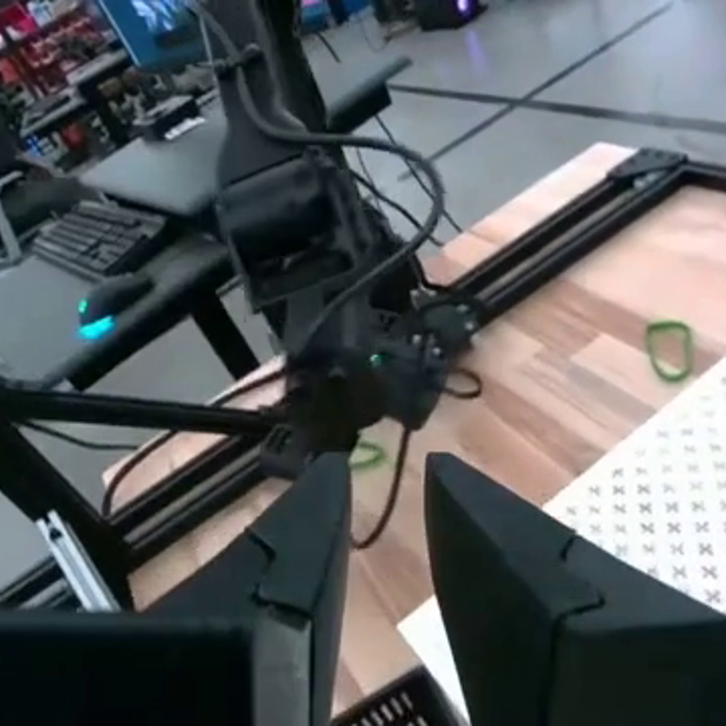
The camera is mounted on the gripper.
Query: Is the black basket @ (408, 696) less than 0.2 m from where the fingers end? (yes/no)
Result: No.
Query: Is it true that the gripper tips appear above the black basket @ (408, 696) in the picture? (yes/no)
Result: Yes.
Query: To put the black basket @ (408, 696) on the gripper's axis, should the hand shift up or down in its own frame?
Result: Down.
